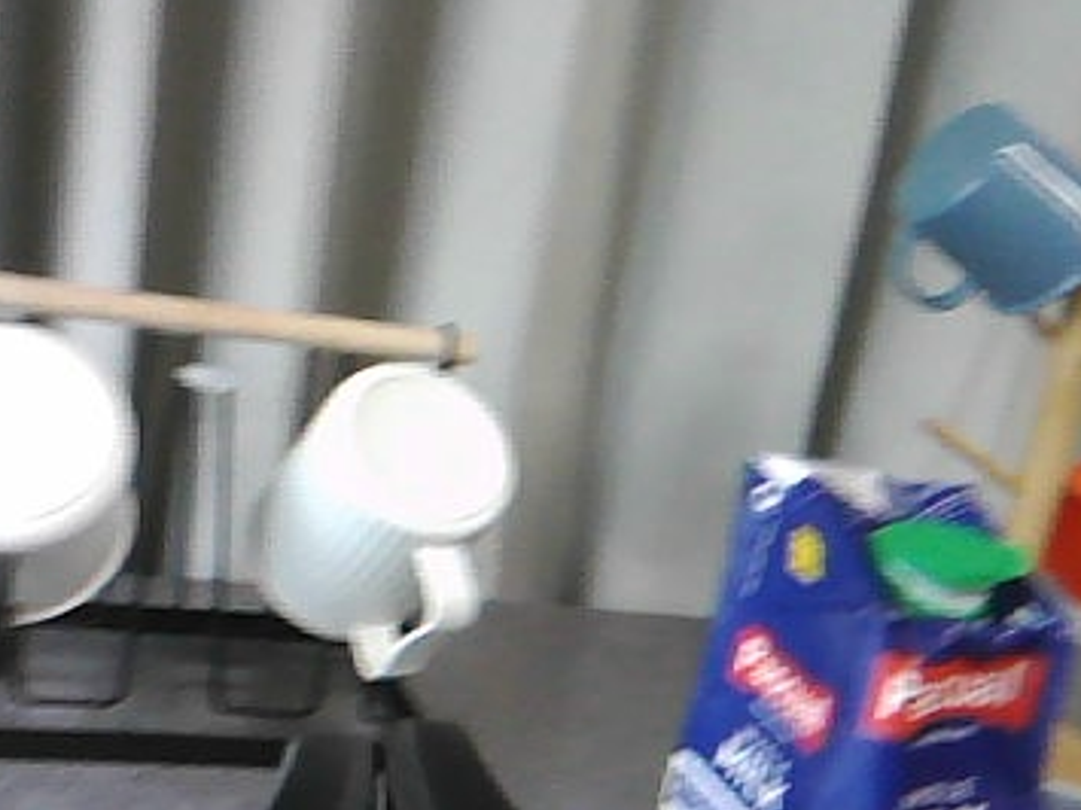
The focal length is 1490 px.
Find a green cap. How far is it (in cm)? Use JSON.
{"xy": [942, 570], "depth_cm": 35.2}
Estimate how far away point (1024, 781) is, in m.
0.36
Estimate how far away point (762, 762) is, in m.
0.38
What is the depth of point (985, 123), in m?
0.67
